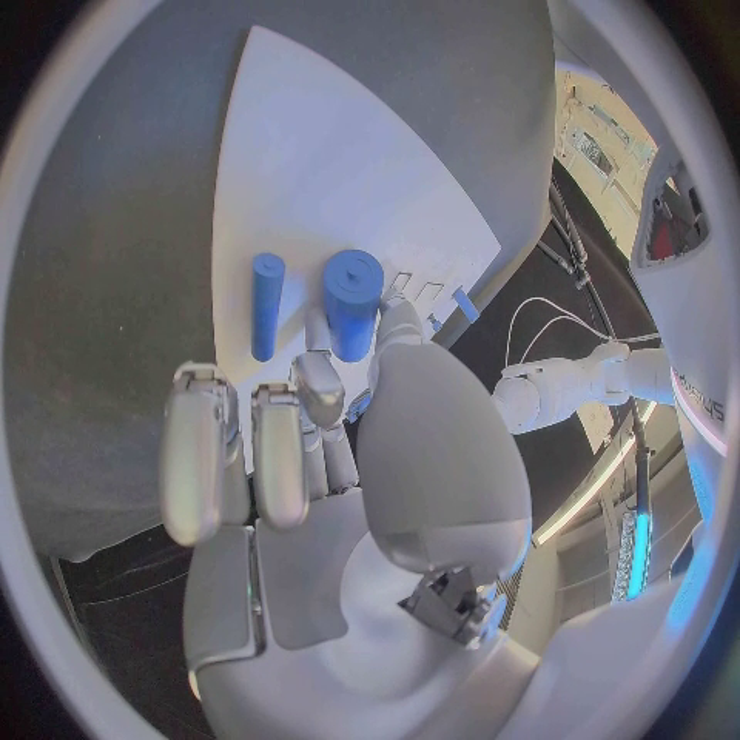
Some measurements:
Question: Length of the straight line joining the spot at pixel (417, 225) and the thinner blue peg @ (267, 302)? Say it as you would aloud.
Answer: eleven centimetres

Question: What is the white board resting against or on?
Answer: The white board is on a dark grey surface.

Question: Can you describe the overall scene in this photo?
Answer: A fisheye view shows a pale robotic hand reaching toward a white board that holds blue cylindrical parts. The board sits against a dark grey surface, and another white robot arm is visible on the right. Bright strip lights and parts of a room appear in the background.

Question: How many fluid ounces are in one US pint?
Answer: 16 fluid ounces

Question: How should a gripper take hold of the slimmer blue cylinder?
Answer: Close the fingers gently around its sides and keep it straight while lifting.

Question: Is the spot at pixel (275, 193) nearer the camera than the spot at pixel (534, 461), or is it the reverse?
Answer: the spot at pixel (275, 193)

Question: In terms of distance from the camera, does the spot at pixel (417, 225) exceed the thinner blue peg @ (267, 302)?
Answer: yes

